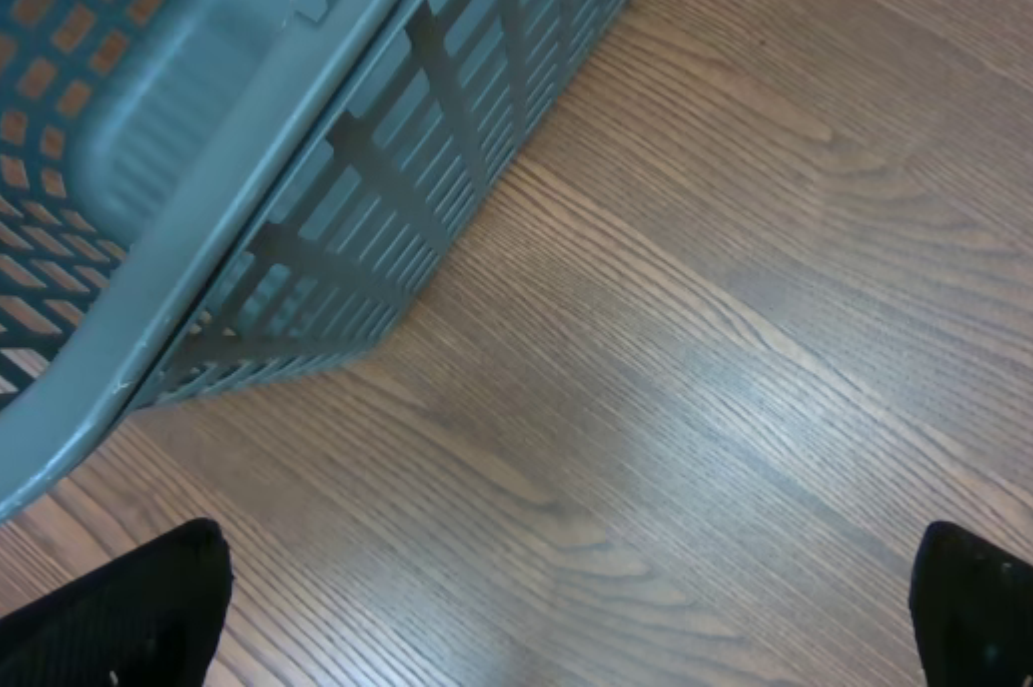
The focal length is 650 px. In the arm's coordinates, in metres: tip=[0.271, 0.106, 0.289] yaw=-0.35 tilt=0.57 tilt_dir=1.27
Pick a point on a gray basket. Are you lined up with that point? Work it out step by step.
Gray basket: pixel (172, 224)
Where the gripper would land: (572, 444)
Offset right in the picture ~ -0.084 m
Offset up in the picture ~ 0.060 m
Picture right, in the arm's axes = (cos(yaw), sin(yaw)) = (cos(-0.35), sin(-0.35)) = (0.939, -0.343)
Picture up, in the arm's axes = (-sin(yaw), cos(yaw)) = (0.343, 0.939)
Move = offset right * picture right + offset up * picture up = -0.084 * (0.939, -0.343) + 0.060 * (0.343, 0.939) = (-0.058, 0.085) m
New position = tip + move = (0.271, 0.106) + (-0.058, 0.085) = (0.213, 0.191) m
Length of the move = sqrt((-0.058)**2 + 0.085**2) = 0.103 m
Lined up (within 0.02 m)? 0.103 >= 0.02, so no
